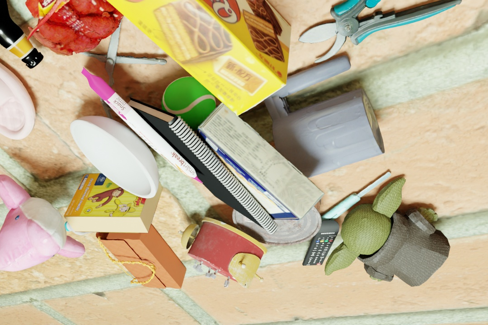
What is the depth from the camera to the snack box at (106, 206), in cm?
65.2
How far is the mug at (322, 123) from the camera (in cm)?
48.1
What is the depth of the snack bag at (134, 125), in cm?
52.1
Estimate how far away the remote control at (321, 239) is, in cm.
68.5
